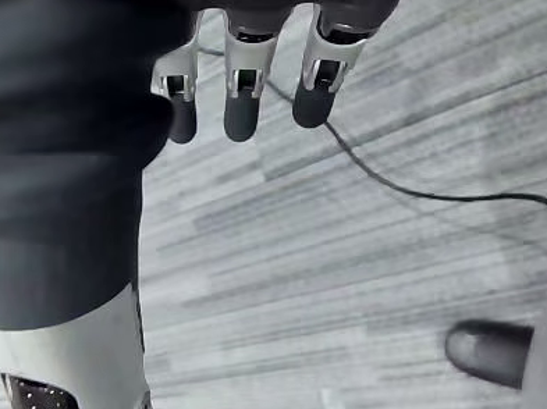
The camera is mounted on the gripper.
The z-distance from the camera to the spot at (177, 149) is 0.782 metres.
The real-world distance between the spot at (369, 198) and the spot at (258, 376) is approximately 0.323 metres.
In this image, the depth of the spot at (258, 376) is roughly 0.654 metres.
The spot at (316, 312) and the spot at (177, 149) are 0.389 metres apart.
